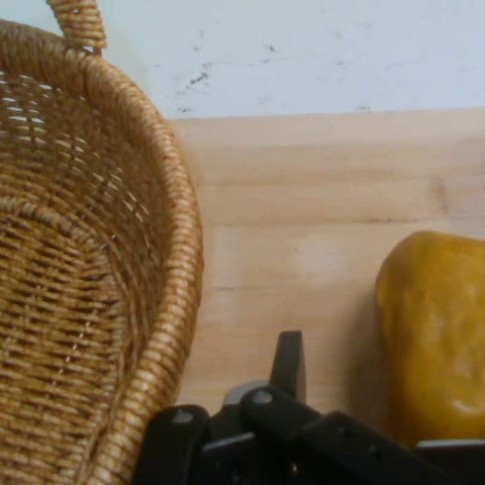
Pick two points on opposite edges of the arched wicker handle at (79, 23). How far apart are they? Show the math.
True size ~ 1.5 cm
Edge pixels: (62, 30), (100, 17)
Apparent size = sqrt((100 - 62)**2 + (30 - 17)**2) = 40 px
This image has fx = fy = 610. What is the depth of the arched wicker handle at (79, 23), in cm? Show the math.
Distance = focal length * true size / apparent size = 610 * 1.5 / 40 = 22.9 cm
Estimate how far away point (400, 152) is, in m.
0.30
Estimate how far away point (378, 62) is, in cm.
34.4
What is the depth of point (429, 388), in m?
0.18
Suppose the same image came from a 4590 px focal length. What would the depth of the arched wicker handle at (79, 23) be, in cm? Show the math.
Distance = focal length * true size / apparent size = 4590 * 1.5 / 40 = 172.1 cm
